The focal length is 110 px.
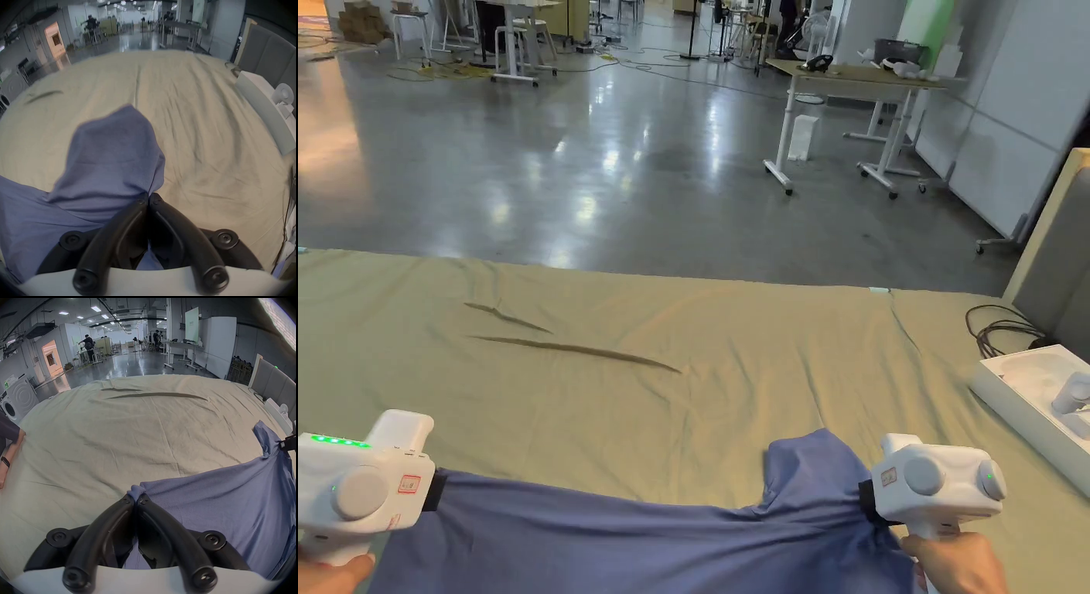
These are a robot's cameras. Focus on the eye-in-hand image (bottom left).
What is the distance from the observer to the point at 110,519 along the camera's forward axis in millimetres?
59

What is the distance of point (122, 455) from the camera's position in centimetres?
23.7

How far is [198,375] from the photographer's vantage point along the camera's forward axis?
6.945ft

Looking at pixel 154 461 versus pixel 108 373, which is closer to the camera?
pixel 154 461

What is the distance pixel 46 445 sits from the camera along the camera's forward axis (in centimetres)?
25.7

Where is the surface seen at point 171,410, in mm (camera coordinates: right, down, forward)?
(78, -115, 340)

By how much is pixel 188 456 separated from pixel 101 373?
323.6cm

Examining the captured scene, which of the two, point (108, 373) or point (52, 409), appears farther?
point (108, 373)

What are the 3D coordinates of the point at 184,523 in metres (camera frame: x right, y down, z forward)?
(0.064, 0.129, 0.148)

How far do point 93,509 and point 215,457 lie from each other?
289 millimetres

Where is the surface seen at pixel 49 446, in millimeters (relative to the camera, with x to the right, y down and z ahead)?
(-313, 1, 255)

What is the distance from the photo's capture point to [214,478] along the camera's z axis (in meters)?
0.19

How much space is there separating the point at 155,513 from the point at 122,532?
3.2 centimetres

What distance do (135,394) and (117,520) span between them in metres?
0.44

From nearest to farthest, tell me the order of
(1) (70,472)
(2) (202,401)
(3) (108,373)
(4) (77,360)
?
(1) (70,472) → (2) (202,401) → (3) (108,373) → (4) (77,360)

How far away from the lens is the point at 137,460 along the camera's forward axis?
0.23 meters

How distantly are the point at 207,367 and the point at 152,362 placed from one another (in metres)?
1.69

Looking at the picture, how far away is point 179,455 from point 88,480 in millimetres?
204

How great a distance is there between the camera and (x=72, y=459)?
22.8 cm

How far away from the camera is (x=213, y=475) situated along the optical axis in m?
0.19

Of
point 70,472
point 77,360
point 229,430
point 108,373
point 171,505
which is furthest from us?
point 77,360

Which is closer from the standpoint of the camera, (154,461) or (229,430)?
(154,461)

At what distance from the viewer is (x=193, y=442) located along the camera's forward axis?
0.856 ft
